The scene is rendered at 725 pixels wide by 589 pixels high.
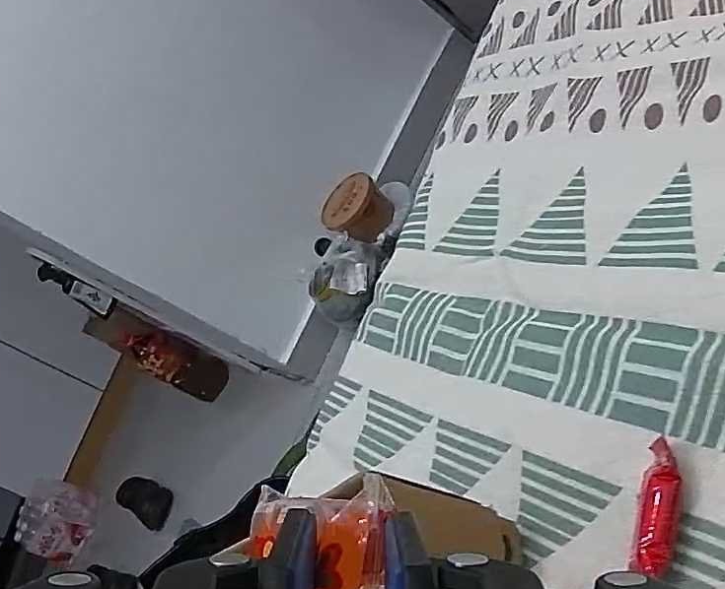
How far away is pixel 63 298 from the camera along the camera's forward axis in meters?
2.383

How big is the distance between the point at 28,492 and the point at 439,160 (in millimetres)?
2306

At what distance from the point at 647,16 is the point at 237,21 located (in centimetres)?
112.6

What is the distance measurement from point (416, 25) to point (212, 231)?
2.236 ft

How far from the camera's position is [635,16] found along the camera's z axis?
1.501 feet

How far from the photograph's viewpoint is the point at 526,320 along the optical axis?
422mm

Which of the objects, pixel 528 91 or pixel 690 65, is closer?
pixel 690 65

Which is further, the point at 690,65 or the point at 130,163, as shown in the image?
the point at 130,163

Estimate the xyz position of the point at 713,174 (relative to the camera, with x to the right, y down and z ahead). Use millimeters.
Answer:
(181, -64, 348)

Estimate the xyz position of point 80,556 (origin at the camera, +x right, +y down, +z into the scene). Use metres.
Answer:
(-0.895, 0.818, 2.106)

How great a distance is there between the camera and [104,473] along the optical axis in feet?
7.532

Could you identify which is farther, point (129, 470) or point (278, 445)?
point (129, 470)

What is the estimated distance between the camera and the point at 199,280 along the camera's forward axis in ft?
4.631

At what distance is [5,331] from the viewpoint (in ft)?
7.471

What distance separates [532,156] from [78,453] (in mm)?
2313

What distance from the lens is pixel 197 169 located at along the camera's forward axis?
1393mm

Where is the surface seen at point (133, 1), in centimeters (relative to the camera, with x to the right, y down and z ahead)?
(-43.9, -57.5, 130.4)

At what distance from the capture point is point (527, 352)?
406 millimetres

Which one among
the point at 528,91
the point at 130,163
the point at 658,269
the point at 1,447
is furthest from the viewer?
the point at 1,447

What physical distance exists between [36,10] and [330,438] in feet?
3.634

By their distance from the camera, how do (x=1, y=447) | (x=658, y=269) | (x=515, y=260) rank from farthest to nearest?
(x=1, y=447), (x=515, y=260), (x=658, y=269)

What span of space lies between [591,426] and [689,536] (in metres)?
0.087

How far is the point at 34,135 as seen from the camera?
1.232m
